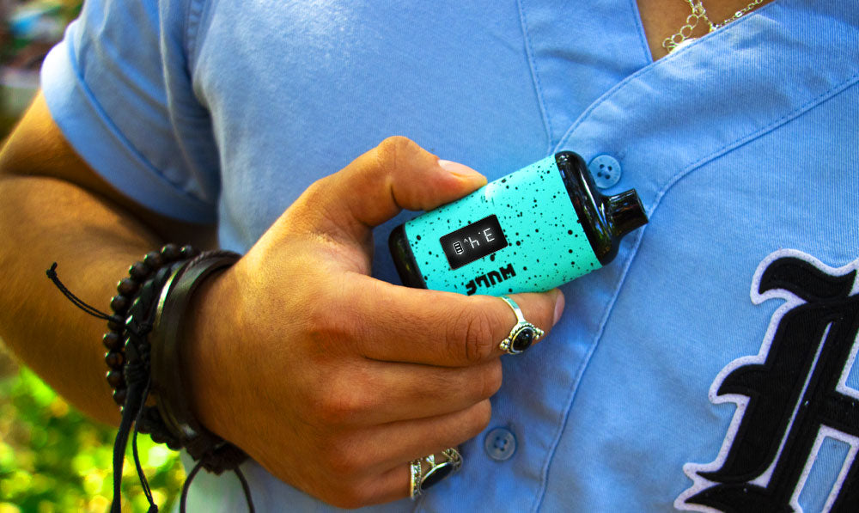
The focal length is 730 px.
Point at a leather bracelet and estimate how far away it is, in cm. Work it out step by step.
Pixel: (173, 366)
Edges: (179, 268), (194, 459)
Size in pixels = √((194 - 179)² + (459 - 268)²) = 192 px
Physical size ≈ 7.2 cm
Depth = focal length · physical size / size in pixels = 730 · 7.2 / 192 = 27.4 cm
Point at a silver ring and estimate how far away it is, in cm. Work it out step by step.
Pixel: (519, 332)
Edges: (515, 302), (520, 352)
Size in pixels = √((520 - 515)² + (352 - 302)²) = 50 px
Physical size ≈ 1.7 cm
Depth = focal length · physical size / size in pixels = 730 · 1.7 / 50 = 24.8 cm
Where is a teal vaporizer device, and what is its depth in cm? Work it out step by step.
Pixel: (517, 231)
Edges: (393, 259), (638, 203)
Size in pixels = √((638 - 393)² + (259 - 203)²) = 251 px
Physical size ≈ 8.2 cm
Depth = focal length · physical size / size in pixels = 730 · 8.2 / 251 = 23.8 cm
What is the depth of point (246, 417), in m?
0.27
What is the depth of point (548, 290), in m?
0.24
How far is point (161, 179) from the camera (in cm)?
34.7
